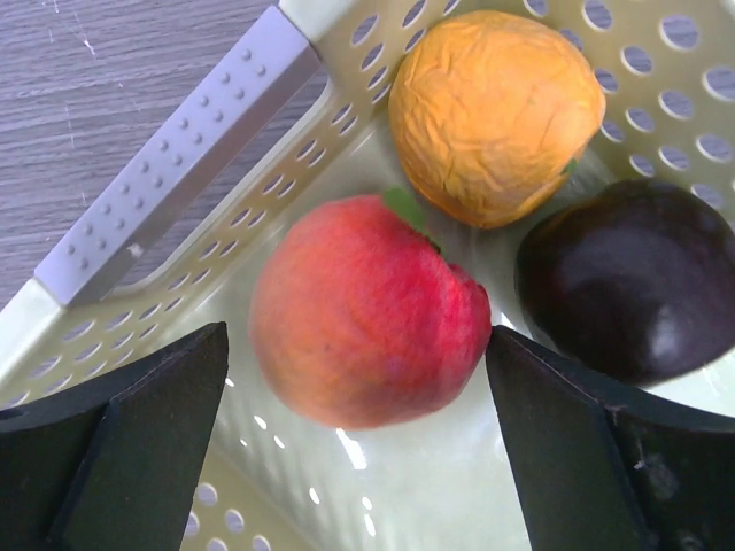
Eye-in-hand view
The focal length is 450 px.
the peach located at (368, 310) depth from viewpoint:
11.4 cm
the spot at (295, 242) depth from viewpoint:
12.8 cm
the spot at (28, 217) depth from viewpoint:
18.4 cm
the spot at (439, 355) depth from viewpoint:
11.9 cm
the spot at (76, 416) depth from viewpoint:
7.3 cm
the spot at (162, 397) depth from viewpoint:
10.1 cm
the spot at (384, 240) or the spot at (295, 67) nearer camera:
the spot at (295, 67)
